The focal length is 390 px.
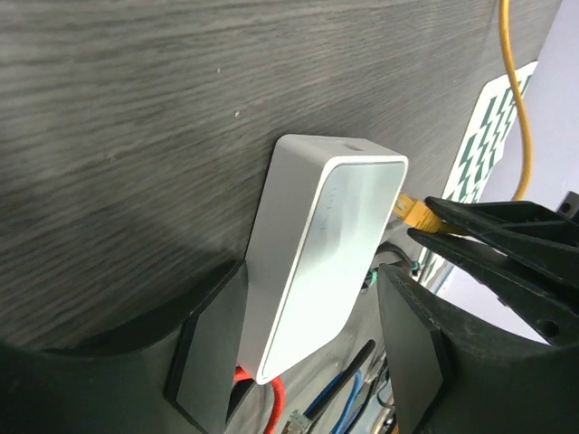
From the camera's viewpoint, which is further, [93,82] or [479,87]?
[479,87]

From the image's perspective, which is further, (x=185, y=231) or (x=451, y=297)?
(x=451, y=297)

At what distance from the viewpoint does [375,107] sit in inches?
7.47

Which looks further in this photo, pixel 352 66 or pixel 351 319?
pixel 351 319

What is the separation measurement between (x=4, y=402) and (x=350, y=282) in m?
0.158

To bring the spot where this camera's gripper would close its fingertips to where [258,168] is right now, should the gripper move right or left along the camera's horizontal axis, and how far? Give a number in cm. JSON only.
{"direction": "left", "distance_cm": 1.8}

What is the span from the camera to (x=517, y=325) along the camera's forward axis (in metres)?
0.868

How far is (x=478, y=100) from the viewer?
0.365 meters

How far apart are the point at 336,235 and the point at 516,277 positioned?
0.101 meters

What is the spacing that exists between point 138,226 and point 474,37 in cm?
27.2

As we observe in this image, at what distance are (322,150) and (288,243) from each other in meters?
0.034

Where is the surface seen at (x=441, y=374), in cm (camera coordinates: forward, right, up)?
(7.0, 2.8, -2.9)

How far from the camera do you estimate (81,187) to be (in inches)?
3.49

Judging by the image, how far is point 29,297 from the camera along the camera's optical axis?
0.296 feet

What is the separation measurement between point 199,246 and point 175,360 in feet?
0.185

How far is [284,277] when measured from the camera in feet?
0.460

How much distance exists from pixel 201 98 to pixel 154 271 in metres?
0.052

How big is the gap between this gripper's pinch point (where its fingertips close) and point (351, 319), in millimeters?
202

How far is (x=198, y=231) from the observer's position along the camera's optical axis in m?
0.126

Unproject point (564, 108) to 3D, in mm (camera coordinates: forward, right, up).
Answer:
(612, 457, 181)

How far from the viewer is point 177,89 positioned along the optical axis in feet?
0.318

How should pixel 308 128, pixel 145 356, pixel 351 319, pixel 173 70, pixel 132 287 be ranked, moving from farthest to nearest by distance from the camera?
pixel 351 319, pixel 308 128, pixel 132 287, pixel 173 70, pixel 145 356

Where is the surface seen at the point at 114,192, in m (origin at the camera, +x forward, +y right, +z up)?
(0.096, -0.041, 0.006)

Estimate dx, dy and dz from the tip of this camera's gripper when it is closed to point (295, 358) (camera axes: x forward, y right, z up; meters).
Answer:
(0.026, -0.005, -0.045)

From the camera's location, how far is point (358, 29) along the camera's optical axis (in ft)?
0.482

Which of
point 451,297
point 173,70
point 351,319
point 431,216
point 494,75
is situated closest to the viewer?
point 173,70

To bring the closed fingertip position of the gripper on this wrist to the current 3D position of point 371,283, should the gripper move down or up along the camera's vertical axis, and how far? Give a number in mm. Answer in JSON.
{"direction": "down", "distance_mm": 35}
